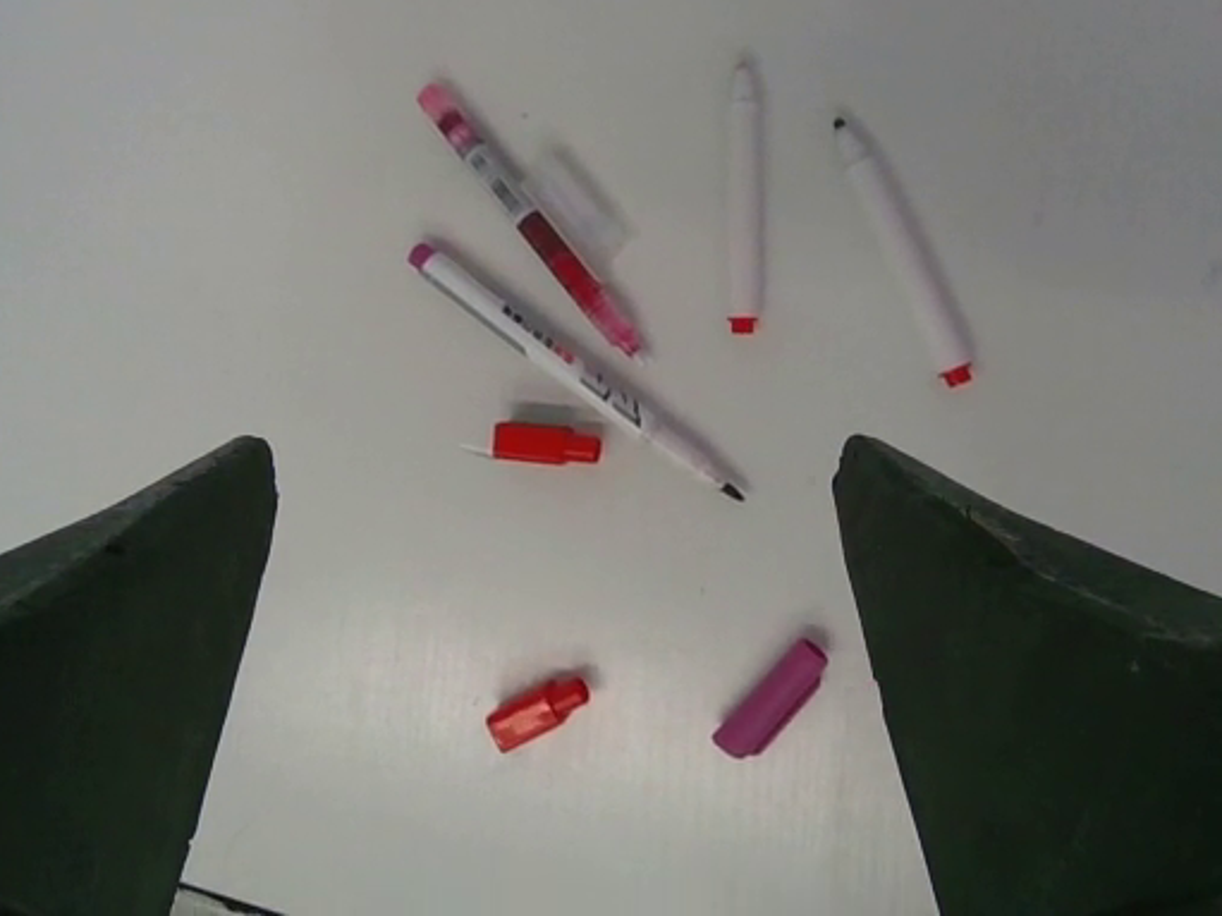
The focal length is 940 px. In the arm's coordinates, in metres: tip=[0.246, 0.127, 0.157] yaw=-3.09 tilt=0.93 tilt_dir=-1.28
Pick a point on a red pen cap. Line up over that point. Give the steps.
Red pen cap: at (534, 443)
Where the gripper would land: (699, 395)
Offset right in the image ≈ -0.051 m
Offset up in the image ≈ -0.015 m
Image right, in the arm's axes = (cos(yaw), sin(yaw)) = (cos(-3.09), sin(-3.09)) = (-0.999, -0.052)
Image up, in the arm's axes = (-sin(yaw), cos(yaw)) = (0.052, -0.999)
Move = offset right · image right + offset up · image up = -0.051 · (-0.999, -0.052) + (-0.015) · (0.052, -0.999) = (0.050, 0.018) m
Goal = tip + move = (0.246, 0.127) + (0.050, 0.018) = (0.296, 0.145) m
Length of the move = √(0.050² + 0.018²) = 0.053 m
Lined up already (within 0.02 m)? 0.053 ≥ 0.02, so no
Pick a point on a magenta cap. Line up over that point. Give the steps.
Magenta cap: at (787, 687)
Where the gripper would land: (699, 395)
Offset right in the image ≈ 0.028 m
Offset up in the image ≈ -0.087 m
Image right, in the arm's axes = (cos(yaw), sin(yaw)) = (cos(-3.09), sin(-3.09)) = (-0.999, -0.052)
Image up, in the arm's axes = (-sin(yaw), cos(yaw)) = (0.052, -0.999)
Move = offset right · image right + offset up · image up = 0.028 · (-0.999, -0.052) + (-0.087) · (0.052, -0.999) = (-0.032, 0.085) m
Goal = tip + move = (0.246, 0.127) + (-0.032, 0.085) = (0.214, 0.212) m
Length of the move = √((-0.032)² + 0.085²) = 0.091 m
Lined up already (within 0.02 m)? 0.091 ≥ 0.02, so no
